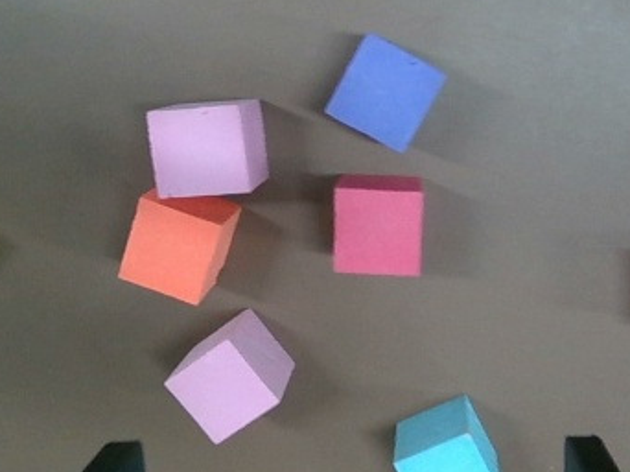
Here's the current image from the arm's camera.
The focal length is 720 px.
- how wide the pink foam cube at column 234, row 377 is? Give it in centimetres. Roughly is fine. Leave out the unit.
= 8
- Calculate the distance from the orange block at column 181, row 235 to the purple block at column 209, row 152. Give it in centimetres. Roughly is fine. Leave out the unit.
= 6
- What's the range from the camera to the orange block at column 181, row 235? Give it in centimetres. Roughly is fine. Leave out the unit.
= 49
